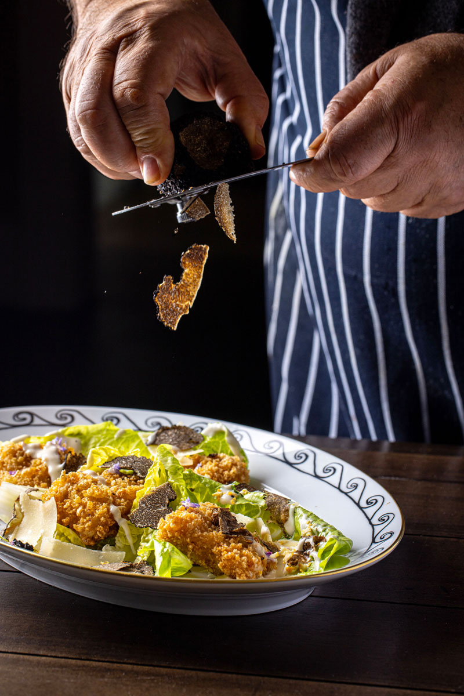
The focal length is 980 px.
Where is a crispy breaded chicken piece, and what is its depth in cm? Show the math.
Location: (213, 543)
Opposite edges: (163, 518), (266, 572)
Apparent size = sqrt((266 - 163)^2 + (572 - 518)^2) = 116 px
True size: about 6.5 cm
Distance = focal length * true size / apparent size = 980 * 6.5 / 116 = 54.9 cm
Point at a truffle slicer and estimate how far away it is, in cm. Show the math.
Location: (198, 191)
Opposite edges: (112, 214), (313, 157)
Apparent size = sqrt((313 - 112)^2 + (214 - 157)^2) = 209 px
True size: about 13.0 cm
Distance = focal length * true size / apparent size = 980 * 13.0 / 209 = 61.0 cm
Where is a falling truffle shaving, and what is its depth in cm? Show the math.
Location: (182, 289)
Opposite edges: (163, 323), (203, 244)
Apparent size = sqrt((203 - 163)^2 + (323 - 244)^2) = 89 px
True size: about 5.7 cm
Distance = focal length * true size / apparent size = 980 * 5.7 / 89 = 62.8 cm
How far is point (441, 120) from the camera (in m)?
0.687
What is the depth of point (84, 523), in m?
0.566
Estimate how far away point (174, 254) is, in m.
0.628
